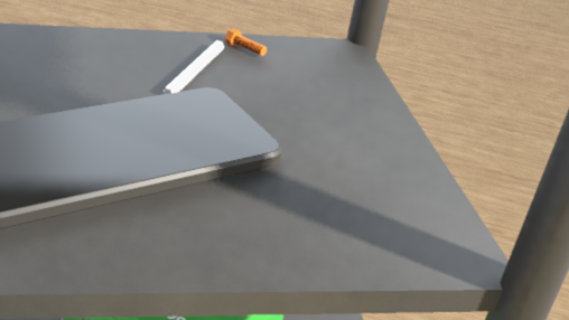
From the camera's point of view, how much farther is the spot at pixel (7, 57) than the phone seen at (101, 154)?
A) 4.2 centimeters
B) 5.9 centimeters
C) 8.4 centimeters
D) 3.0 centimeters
C
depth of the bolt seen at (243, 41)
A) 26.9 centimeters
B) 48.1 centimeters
B
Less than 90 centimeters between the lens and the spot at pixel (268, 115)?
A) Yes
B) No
A
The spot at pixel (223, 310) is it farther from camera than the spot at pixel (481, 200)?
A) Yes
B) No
B
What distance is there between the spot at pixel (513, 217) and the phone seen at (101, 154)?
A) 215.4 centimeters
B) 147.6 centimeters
A
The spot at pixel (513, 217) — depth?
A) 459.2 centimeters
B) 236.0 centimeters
B
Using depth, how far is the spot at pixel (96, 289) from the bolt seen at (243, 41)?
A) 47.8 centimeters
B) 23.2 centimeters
B
